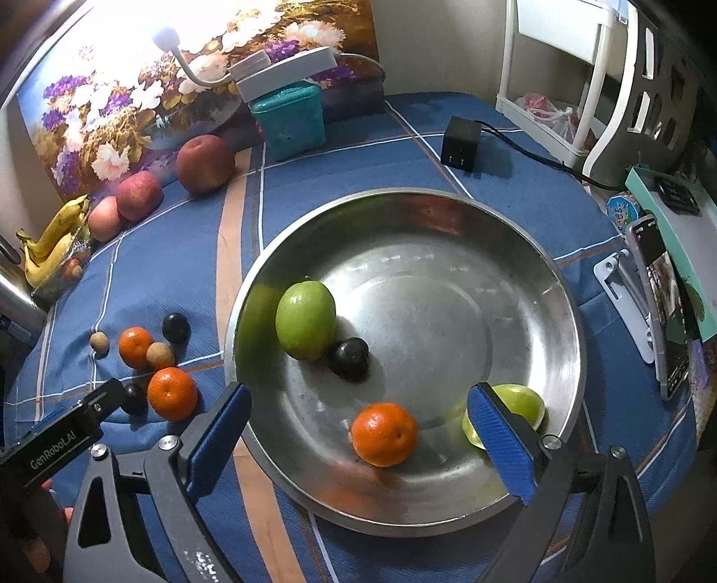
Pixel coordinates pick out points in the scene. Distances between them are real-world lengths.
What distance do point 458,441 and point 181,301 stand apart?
0.249 meters

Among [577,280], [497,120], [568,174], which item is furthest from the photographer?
[497,120]

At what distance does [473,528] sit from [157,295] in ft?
1.075

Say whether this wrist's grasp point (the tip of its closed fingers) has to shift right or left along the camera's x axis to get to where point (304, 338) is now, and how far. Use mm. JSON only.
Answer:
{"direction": "left", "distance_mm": 32}

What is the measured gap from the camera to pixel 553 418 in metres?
0.127

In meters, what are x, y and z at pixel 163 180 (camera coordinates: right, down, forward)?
(-0.307, -0.202, 0.321)

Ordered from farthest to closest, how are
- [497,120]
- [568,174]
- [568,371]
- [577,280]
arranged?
[497,120], [568,174], [577,280], [568,371]

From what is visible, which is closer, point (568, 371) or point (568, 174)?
point (568, 371)

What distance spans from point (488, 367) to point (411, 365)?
54mm

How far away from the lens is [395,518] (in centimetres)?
11.0

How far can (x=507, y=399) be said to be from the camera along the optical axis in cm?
12.8

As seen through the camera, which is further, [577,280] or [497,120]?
[497,120]

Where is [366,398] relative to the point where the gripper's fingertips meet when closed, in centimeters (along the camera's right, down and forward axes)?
(0.5, 2.1, 4.0)

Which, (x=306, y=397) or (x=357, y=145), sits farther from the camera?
(x=357, y=145)

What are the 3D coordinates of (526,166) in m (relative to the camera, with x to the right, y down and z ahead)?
(0.209, -0.175, 0.259)

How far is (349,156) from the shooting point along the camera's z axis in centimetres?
28.3

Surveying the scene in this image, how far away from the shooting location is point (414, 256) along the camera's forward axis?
0.211 meters

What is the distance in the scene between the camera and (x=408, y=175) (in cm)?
25.9

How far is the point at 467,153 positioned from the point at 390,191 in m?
0.119

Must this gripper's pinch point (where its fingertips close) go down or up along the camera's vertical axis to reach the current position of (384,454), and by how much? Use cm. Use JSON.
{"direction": "down", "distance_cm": 3.9}

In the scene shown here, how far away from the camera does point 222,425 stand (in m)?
0.081

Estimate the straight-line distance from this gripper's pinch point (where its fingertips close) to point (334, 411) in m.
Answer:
0.050

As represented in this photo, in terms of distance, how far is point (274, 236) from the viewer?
0.758 feet

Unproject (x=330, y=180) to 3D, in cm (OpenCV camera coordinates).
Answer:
(-2.8, -13.3, 26.3)

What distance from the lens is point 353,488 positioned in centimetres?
13.3

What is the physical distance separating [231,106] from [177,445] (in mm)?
404

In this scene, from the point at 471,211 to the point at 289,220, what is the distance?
15.8 cm
